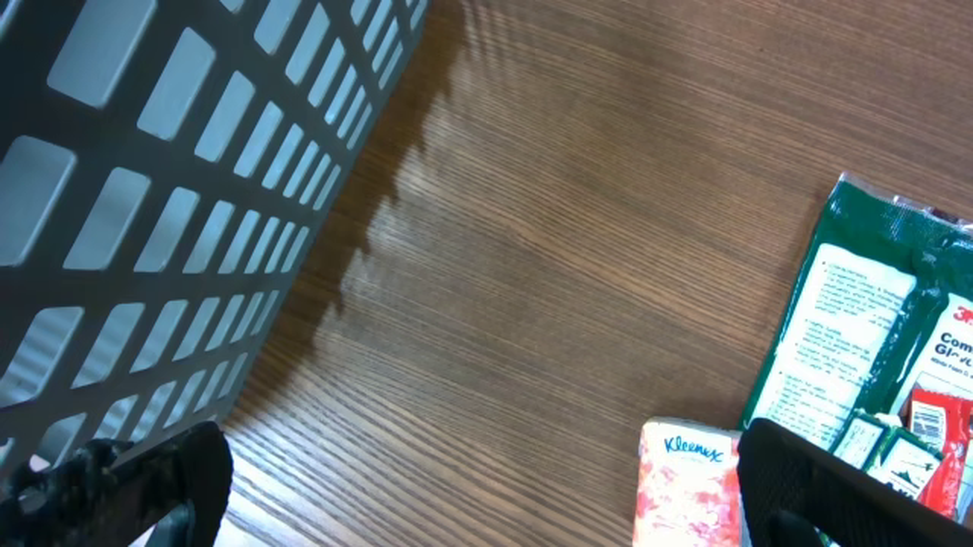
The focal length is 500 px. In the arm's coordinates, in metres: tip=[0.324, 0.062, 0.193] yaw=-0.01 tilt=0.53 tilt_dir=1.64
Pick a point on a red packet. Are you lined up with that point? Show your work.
Red packet: at (940, 411)
Spot straight below the gripper: (501, 356)
Gap right in the picture ≈ 0.241 m
Gap up in the picture ≈ -0.026 m
Picture right, in the arm's axes = (cos(yaw), sin(yaw)) = (cos(-0.01), sin(-0.01)) = (1.000, -0.010)
Picture up, in the arm's axes = (-sin(yaw), cos(yaw)) = (0.010, 1.000)
Move = gap right · picture right + gap up · picture up = 0.241 · (1.000, -0.010) + (-0.026) · (0.010, 1.000) = (0.241, -0.028) m
New position = tip + move = (0.324, 0.062) + (0.241, -0.028) = (0.565, 0.034) m
Distance to move = √(0.241² + (-0.028)²) = 0.243 m
Lined up (within 0.02 m)? 0.243 ≥ 0.02, so no
